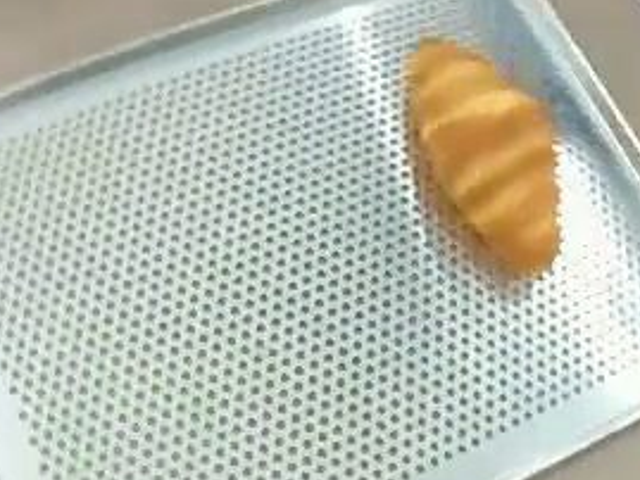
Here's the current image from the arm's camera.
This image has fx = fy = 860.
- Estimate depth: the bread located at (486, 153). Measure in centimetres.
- Estimated at 42.7 cm.
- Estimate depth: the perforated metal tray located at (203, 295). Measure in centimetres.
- Estimated at 42.9 cm.
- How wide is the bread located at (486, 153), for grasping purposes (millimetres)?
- Around 71 mm across.
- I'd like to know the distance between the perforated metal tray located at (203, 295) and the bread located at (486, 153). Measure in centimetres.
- About 16.1 cm apart.
